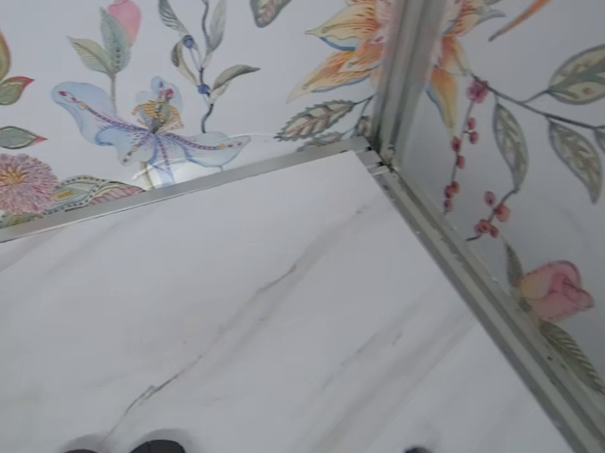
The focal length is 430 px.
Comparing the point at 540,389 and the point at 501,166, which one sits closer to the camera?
the point at 540,389

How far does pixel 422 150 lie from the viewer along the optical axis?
57.8 centimetres

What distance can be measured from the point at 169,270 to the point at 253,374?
0.449 ft

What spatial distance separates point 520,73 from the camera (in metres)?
0.431

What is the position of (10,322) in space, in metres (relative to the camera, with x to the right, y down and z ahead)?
(-0.292, 0.091, 0.369)

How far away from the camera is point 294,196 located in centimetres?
50.8

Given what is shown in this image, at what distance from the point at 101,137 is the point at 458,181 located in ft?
1.338

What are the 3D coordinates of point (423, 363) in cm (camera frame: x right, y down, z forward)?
(9.3, 10.6, 39.1)

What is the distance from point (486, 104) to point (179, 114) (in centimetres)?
31.5

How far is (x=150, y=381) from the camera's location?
1.151 ft

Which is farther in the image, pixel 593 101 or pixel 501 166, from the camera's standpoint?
pixel 501 166

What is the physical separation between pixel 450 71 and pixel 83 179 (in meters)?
0.429

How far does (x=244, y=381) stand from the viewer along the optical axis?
1.187ft

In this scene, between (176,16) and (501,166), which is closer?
(176,16)

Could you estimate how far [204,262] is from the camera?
437 millimetres

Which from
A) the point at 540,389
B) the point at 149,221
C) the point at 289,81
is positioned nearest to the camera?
the point at 540,389

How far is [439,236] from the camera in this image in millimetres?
519

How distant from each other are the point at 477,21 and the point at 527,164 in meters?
0.133

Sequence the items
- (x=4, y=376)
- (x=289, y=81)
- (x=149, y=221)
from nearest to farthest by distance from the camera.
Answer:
(x=4, y=376) < (x=149, y=221) < (x=289, y=81)

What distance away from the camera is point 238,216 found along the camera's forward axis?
482 millimetres

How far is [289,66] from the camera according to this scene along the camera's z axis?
508 millimetres

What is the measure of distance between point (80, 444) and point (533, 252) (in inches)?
17.14

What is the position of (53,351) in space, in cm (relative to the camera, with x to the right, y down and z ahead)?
(-23.4, 11.1, 35.6)
